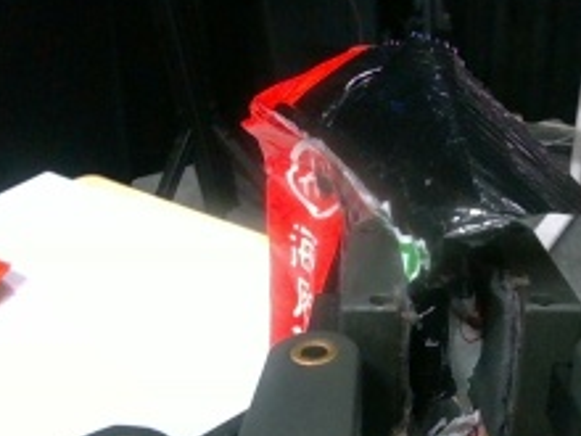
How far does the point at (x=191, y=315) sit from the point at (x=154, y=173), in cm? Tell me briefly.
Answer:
Roughly 134.0 centimeters.
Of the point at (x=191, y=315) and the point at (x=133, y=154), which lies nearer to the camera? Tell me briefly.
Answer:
It looks like the point at (x=191, y=315) is nearer.
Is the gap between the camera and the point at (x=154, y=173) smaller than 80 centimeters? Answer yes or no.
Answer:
No.
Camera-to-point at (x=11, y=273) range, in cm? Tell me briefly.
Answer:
It's 60.5 centimeters away.
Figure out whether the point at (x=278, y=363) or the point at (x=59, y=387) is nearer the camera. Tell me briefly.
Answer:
the point at (x=278, y=363)
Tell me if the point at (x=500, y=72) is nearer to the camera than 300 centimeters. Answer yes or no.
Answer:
Yes.
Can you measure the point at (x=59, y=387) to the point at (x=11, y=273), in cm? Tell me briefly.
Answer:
Roughly 18.7 centimeters.
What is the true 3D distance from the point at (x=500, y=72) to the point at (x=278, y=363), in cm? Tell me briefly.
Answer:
approx 227.7 centimeters
